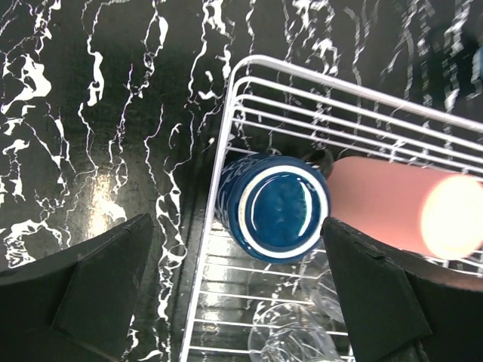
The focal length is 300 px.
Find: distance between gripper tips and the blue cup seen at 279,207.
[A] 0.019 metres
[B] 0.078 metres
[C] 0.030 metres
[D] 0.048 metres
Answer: B
